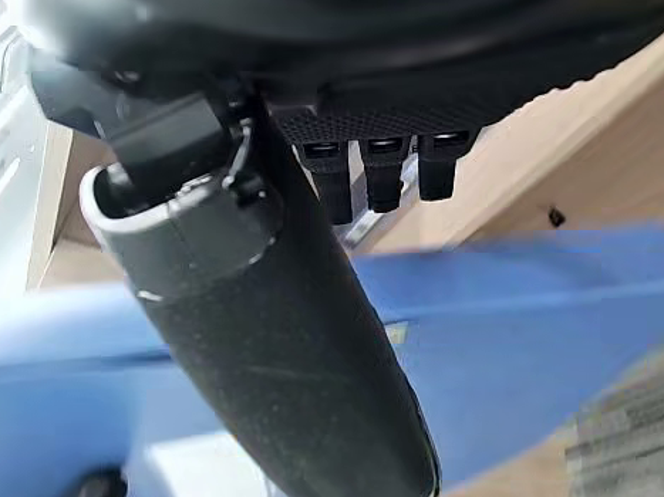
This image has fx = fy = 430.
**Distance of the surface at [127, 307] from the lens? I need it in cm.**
about 16.1 cm

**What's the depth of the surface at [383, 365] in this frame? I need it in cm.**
about 7.1 cm

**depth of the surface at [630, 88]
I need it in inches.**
about 13.3 in

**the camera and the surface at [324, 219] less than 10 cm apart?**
yep

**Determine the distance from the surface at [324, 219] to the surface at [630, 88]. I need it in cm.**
about 37.8 cm

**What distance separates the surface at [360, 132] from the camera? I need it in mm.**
about 82 mm

